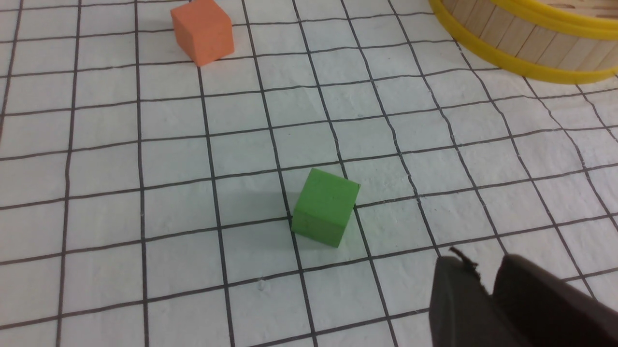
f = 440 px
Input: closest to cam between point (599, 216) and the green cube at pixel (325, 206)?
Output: the green cube at pixel (325, 206)
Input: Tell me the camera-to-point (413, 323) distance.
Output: 27.3 cm
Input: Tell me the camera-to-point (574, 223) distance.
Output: 32.5 cm
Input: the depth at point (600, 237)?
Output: 32.2 cm
